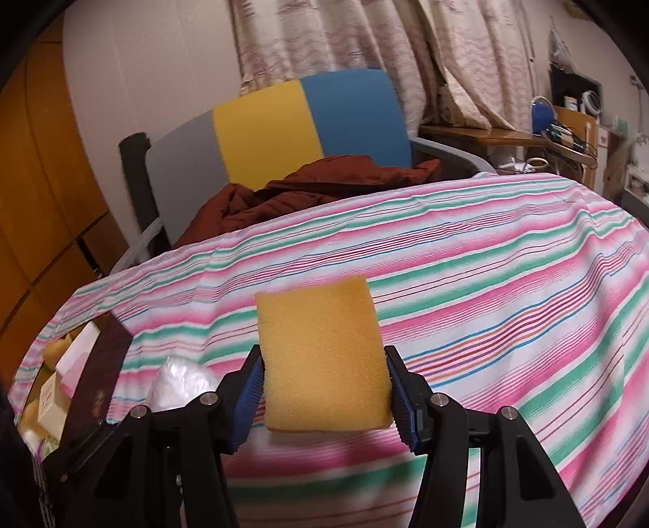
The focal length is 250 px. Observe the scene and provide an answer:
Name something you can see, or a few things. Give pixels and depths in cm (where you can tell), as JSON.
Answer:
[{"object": "bag", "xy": [183, 386], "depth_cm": 11.9}, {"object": "dark box", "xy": [106, 366]}, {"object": "striped cloth", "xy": [507, 284], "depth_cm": 20.5}]

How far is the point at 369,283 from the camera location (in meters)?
0.256

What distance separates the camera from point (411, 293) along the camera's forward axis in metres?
0.233

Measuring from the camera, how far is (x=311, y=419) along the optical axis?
9.1 cm

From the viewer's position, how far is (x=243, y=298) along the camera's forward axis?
283 millimetres

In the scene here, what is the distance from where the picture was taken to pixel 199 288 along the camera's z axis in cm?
32.4

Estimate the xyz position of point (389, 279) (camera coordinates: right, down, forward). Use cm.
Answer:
(7.0, -0.5, 25.5)

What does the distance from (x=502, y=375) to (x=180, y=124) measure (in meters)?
1.423

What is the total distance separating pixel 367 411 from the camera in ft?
0.300

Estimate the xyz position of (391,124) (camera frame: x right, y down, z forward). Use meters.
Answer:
(0.279, -0.647, 0.836)

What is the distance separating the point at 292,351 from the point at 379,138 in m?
1.000

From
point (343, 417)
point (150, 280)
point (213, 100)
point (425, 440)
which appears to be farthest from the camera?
point (213, 100)

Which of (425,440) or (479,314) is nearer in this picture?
(425,440)

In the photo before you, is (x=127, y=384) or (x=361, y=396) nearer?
(x=361, y=396)

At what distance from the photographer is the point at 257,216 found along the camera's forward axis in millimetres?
532

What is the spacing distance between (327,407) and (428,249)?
24.4 centimetres

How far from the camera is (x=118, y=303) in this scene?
380mm

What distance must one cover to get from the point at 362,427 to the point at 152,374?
0.795 ft
